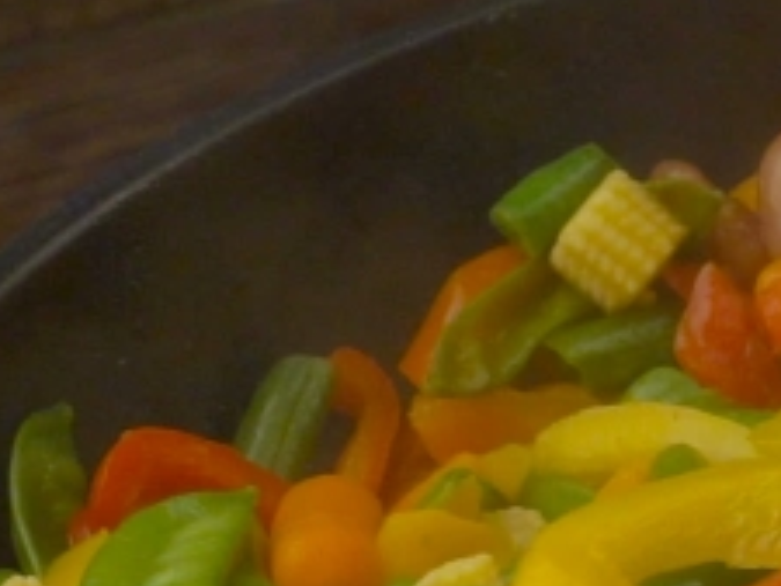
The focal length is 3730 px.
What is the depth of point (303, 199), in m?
0.63
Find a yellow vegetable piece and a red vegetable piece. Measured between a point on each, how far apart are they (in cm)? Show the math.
Yellow vegetable piece: at (643, 542), depth ~ 54.1 cm
Red vegetable piece: at (730, 345), depth ~ 61.8 cm
Gap across the image ~ 3.4 cm
Depth gap = 61.8 - 54.1 = 7.7 cm
Straight-line distance = sqrt(gap across the image**2 + depth gap**2) = sqrt(3.4**2 + 7.7**2) = 8.4 cm
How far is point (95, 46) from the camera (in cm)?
70.5
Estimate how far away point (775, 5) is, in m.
0.65
